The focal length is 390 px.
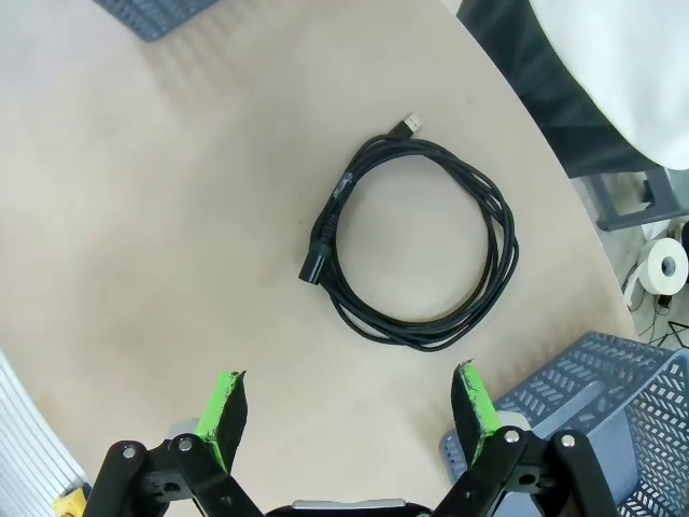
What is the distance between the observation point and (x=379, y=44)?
11.93 inches

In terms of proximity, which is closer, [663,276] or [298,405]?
[298,405]

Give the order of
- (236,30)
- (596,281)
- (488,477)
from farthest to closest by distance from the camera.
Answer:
(596,281) → (236,30) → (488,477)

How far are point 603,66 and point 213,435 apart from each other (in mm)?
365

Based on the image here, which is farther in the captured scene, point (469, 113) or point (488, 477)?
point (469, 113)

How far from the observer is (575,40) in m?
0.252

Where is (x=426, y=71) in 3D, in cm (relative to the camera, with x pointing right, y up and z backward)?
(7.1, 17.0, -30.6)

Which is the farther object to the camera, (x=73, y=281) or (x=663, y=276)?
(x=663, y=276)

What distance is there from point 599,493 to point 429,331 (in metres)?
0.248

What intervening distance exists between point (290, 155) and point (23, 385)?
0.393m

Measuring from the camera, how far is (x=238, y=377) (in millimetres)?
132

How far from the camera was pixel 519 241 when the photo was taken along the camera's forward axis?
32.1 cm

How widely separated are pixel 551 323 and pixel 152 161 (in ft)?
1.283

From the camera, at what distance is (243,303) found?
31.7 centimetres

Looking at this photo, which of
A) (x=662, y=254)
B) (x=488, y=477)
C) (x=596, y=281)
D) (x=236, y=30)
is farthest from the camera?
(x=662, y=254)

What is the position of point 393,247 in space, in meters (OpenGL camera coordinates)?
(0.040, 0.016, -0.317)

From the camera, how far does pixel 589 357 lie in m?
0.291

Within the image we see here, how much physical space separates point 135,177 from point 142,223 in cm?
4.3

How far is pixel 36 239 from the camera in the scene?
0.306 meters

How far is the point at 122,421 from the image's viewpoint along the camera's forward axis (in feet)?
1.065

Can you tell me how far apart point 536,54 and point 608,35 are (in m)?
0.099

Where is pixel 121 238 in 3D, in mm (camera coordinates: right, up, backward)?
(-200, 25, -310)

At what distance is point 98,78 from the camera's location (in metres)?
0.295
